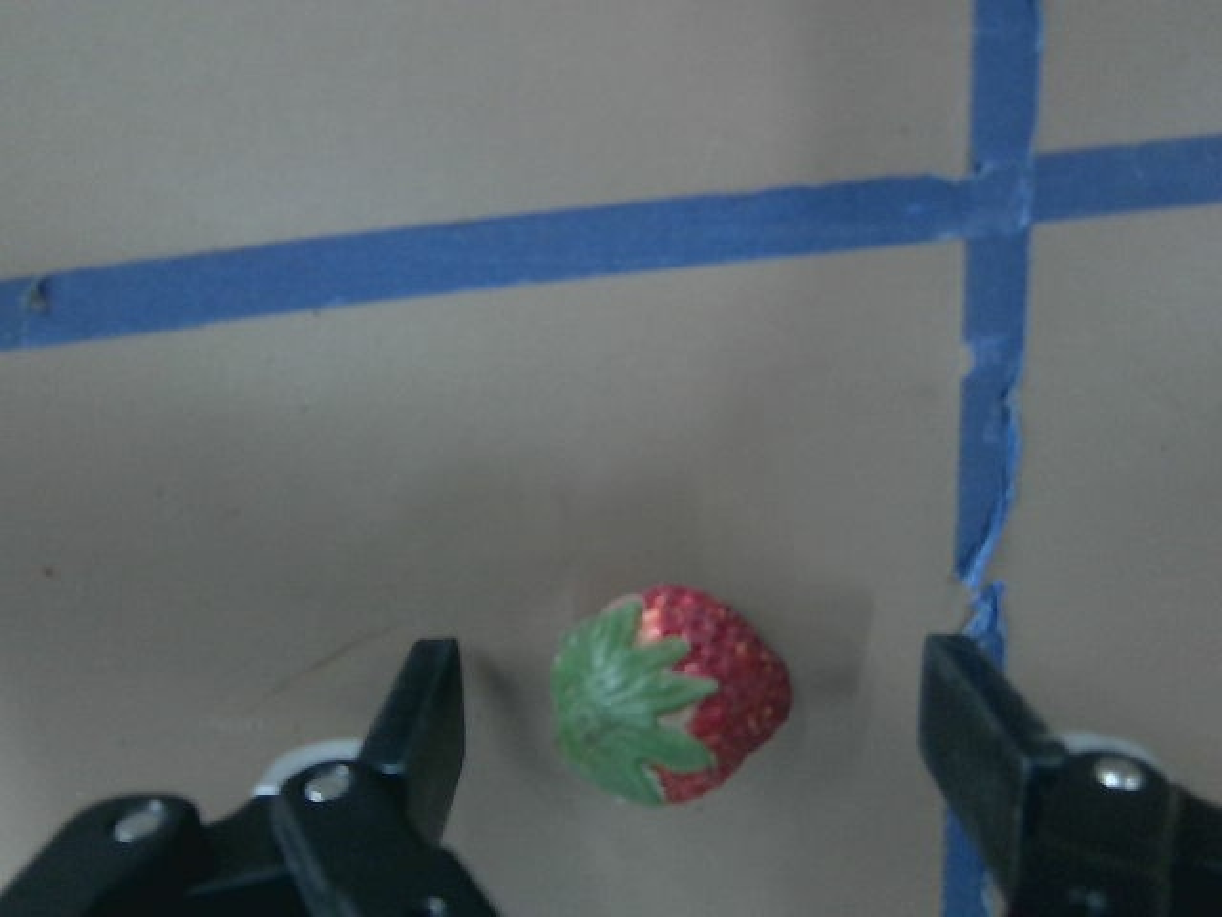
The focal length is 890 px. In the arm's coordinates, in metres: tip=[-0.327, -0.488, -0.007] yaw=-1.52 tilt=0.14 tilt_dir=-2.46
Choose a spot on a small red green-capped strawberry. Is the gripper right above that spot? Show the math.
Small red green-capped strawberry: pixel (669, 686)
Where the gripper would land: (690, 672)
Error right in the picture ≈ -0.005 m
Error up in the picture ≈ 0.010 m
Picture right, in the arm's axes = (cos(yaw), sin(yaw)) = (cos(-1.52), sin(-1.52)) = (0.051, -0.999)
Picture up, in the arm's axes = (-sin(yaw), cos(yaw)) = (0.999, 0.051)
Move = error right * picture right + error up * picture up = -0.005 * (0.051, -0.999) + 0.010 * (0.999, 0.051) = (0.010, 0.006) m
New position = tip + move = (-0.327, -0.488) + (0.010, 0.006) = (-0.317, -0.482) m
Distance to move = sqrt(0.010^2 + 0.006^2) = 0.012 m
Lined up (within 0.02 m)? 0.012 < 0.02, so yes
